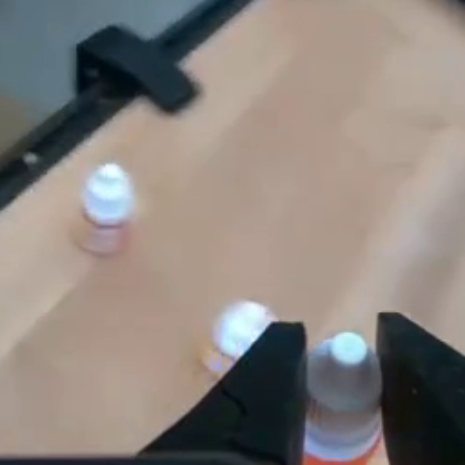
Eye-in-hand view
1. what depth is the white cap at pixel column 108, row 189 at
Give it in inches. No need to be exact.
8
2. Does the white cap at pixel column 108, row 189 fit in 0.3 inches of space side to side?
No.
